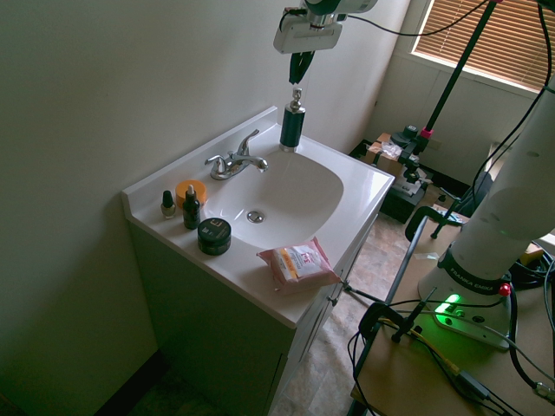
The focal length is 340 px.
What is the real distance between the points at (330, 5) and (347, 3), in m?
0.045
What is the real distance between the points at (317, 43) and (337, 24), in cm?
6.5
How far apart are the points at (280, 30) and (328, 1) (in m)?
0.176
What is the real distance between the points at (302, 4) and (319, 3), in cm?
15.5
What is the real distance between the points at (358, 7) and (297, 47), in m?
0.181
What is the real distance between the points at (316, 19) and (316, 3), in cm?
13.8
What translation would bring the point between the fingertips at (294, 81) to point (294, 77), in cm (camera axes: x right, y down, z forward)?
-0.1, -0.1, -3.0
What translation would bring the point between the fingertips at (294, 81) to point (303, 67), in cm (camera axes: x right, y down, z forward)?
2.5, -2.9, -3.0
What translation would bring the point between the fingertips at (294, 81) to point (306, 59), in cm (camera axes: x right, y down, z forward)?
3.0, -4.3, -4.6
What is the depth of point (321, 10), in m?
0.679
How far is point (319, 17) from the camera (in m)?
0.798
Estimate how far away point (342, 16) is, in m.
0.848
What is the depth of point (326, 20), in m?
0.809
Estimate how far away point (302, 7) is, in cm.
80.1
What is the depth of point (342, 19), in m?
0.855
